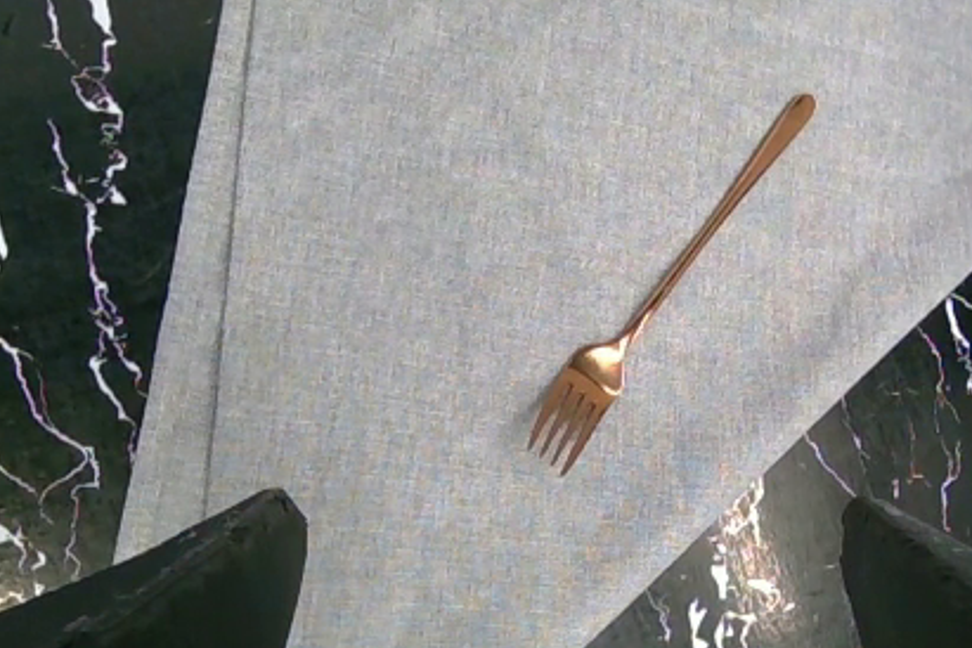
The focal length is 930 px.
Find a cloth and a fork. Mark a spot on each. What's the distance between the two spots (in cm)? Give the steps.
Cloth: pixel (516, 41), depth ≈ 36.3 cm
Fork: pixel (590, 384), depth ≈ 36.0 cm
Gap in the image plane ≈ 13.9 cm
Depth gap = 36.3 - 36.0 = 0.3 cm
Straight-line distance = √(gap in the image plane² + depth gap²) = √(13.9² + 0.3²) = 13.9 cm
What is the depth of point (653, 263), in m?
0.378
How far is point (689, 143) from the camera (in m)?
0.390
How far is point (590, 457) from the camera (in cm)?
35.8
